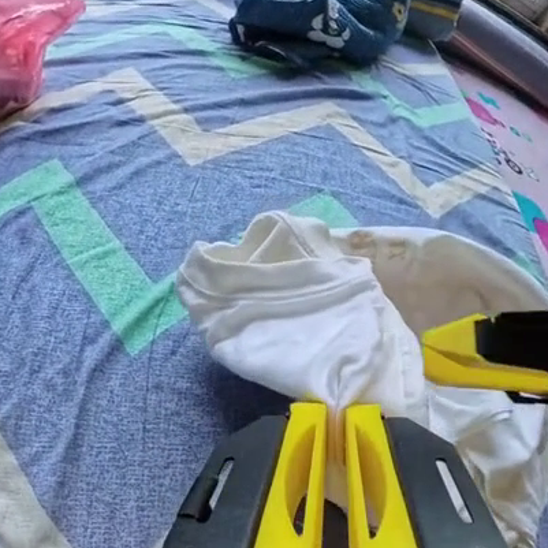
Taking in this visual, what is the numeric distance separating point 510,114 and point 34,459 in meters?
1.18

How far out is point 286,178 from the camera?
408 mm

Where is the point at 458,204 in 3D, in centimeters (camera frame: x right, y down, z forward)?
(23.2, -10.3, 47.2)

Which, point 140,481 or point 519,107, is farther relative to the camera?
point 519,107

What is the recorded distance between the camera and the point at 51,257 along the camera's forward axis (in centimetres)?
29.3

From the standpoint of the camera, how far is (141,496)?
0.20 m

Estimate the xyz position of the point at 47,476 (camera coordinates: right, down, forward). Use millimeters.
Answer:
(-146, 108, 195)

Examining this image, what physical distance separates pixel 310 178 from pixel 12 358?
1.052ft

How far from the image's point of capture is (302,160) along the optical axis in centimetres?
43.5

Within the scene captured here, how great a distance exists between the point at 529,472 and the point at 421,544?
0.758ft

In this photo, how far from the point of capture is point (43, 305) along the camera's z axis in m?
0.27

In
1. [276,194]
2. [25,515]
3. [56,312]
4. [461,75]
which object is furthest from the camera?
[461,75]

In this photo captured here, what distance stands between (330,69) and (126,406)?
59.9 cm

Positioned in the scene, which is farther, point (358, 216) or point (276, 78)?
point (276, 78)

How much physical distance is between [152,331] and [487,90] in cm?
110.4

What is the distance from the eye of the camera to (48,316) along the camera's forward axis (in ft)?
0.86

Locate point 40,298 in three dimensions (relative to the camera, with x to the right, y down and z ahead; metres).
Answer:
(-0.175, 0.006, 0.270)

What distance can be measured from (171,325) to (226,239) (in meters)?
0.10

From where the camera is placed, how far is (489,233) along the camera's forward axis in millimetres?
457

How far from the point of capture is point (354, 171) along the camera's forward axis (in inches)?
17.62

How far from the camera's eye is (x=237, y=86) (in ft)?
1.67

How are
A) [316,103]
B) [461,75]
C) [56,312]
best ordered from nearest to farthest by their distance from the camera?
[56,312] < [316,103] < [461,75]

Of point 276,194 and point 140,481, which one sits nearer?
point 140,481
